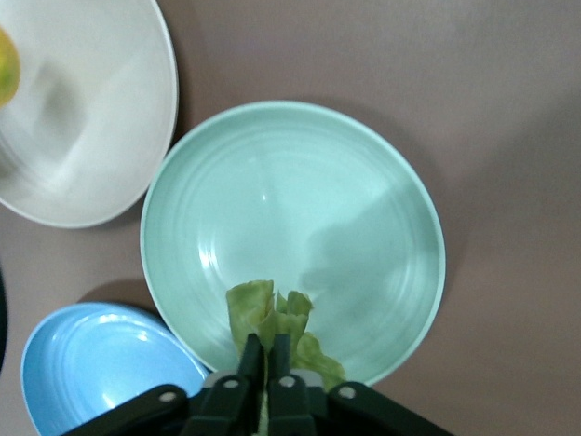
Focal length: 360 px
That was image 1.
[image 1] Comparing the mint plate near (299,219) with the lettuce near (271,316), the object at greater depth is the mint plate.
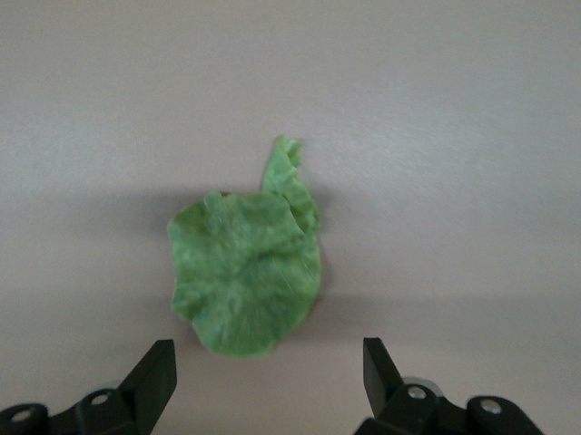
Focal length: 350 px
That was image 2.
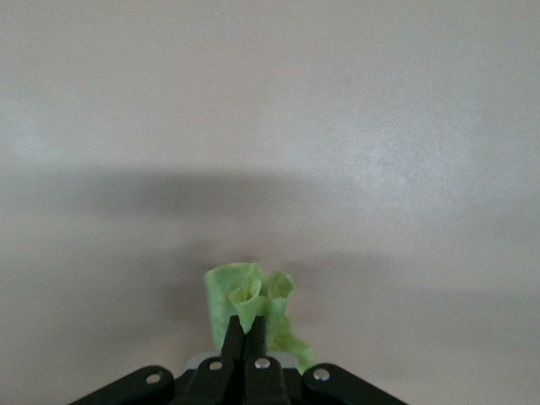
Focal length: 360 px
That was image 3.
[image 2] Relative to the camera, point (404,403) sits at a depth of 102 mm.
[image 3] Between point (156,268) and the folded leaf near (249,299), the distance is 118 mm.
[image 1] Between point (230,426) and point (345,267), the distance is 167 mm.
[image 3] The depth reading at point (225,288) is 170 mm.
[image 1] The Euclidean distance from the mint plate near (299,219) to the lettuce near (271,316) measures 102 mm.
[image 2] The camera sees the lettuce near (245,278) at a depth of 240 mm.
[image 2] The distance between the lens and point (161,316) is 250 mm.
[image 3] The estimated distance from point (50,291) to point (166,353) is 97 mm.
